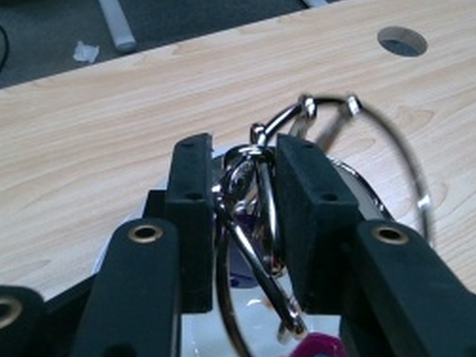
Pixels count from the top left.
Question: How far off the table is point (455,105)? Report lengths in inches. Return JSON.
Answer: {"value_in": 0.0}

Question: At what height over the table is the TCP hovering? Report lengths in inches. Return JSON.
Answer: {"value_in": 6.4}

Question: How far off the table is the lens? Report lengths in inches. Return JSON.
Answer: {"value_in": 10.1}

